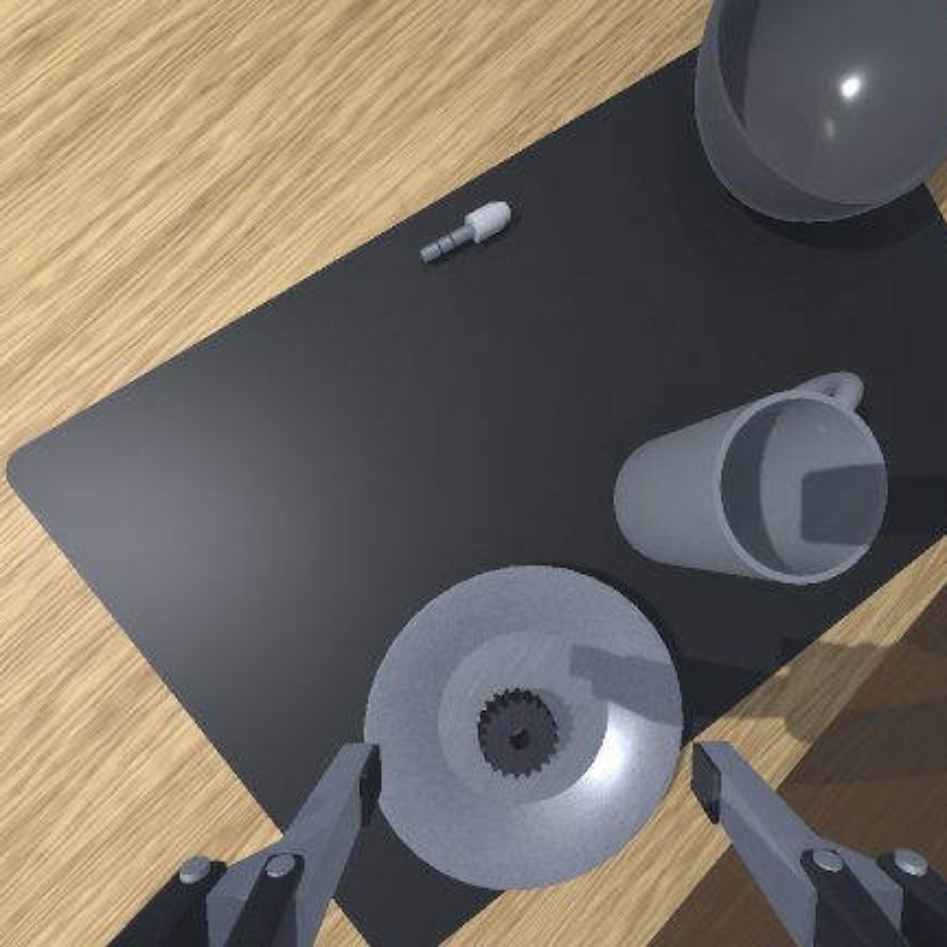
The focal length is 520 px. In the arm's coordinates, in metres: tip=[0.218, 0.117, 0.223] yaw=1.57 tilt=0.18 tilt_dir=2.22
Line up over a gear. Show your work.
Gear: at (520, 744)
Where the gripper would land: (482, 649)
Gap right in the picture ≈ 0.018 m
Gap up in the picture ≈ -0.045 m
Picture right, in the arm's axes = (cos(yaw), sin(yaw)) = (cos(1.57), sin(1.57)) = (0.001, 1.000)
Picture up, in the arm's axes = (-sin(yaw), cos(yaw)) = (-1.000, 0.001)
Move = gap right * picture right + gap up * picture up = 0.018 * (0.001, 1.000) + (-0.045) * (-1.000, 0.001) = (0.045, 0.018) m
Goal = tip + move = (0.218, 0.117) + (0.045, 0.018) = (0.263, 0.135) m
Distance to move = sqrt(0.045^2 + 0.018^2) = 0.048 m
Lined up to begin with (within 0.02 m)? 0.048 >= 0.02, so no
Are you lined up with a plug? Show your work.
Plug: at (474, 229)
Where the gripper would land: (482, 649)
Gap right in the picture ≈ -0.004 m
Gap up in the picture ≈ 0.216 m
Picture right, in the arm's axes = (cos(yaw), sin(yaw)) = (cos(1.57), sin(1.57)) = (0.001, 1.000)
Picture up, in the arm's axes = (-sin(yaw), cos(yaw)) = (-1.000, 0.001)
Move = gap right * picture right + gap up * picture up = -0.004 * (0.001, 1.000) + 0.216 * (-1.000, 0.001) = (-0.216, -0.004) m
Goal = tip + move = (0.218, 0.117) + (-0.216, -0.004) = (0.002, 0.113) m
Distance to move = sqrt((-0.216)^2 + (-0.004)^2) = 0.216 m
Lined up (within 0.02 m)? 0.216 >= 0.02, so no
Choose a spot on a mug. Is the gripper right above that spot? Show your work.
Mug: at (772, 487)
Where the gripper would land: (482, 649)
Gap right in the picture ≈ 0.142 m
Gap up in the picture ≈ 0.084 m
Picture right, in the arm's axes = (cos(yaw), sin(yaw)) = (cos(1.57), sin(1.57)) = (0.001, 1.000)
Picture up, in the arm's axes = (-sin(yaw), cos(yaw)) = (-1.000, 0.001)
Move = gap right * picture right + gap up * picture up = 0.142 * (0.001, 1.000) + 0.084 * (-1.000, 0.001) = (-0.084, 0.142) m
Goal = tip + move = (0.218, 0.117) + (-0.084, 0.142) = (0.134, 0.259) m
Distance to move = sqrt((-0.084)^2 + 0.142^2) = 0.165 m
Lined up (within 0.02 m)? 0.165 >= 0.02, so no
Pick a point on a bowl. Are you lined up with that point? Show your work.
Bowl: at (829, 101)
Where the gripper would land: (482, 649)
Gap right in the picture ≈ 0.198 m
Gap up in the picture ≈ 0.305 m
Picture right, in the arm's axes = (cos(yaw), sin(yaw)) = (cos(1.57), sin(1.57)) = (0.001, 1.000)
Picture up, in the arm's axes = (-sin(yaw), cos(yaw)) = (-1.000, 0.001)
Move = gap right * picture right + gap up * picture up = 0.198 * (0.001, 1.000) + 0.305 * (-1.000, 0.001) = (-0.305, 0.198) m
Goal = tip + move = (0.218, 0.117) + (-0.305, 0.198) = (-0.087, 0.315) m
Distance to move = sqrt((-0.305)^2 + 0.198^2) = 0.364 m
Lined up (within 0.02 m)? 0.364 >= 0.02, so no
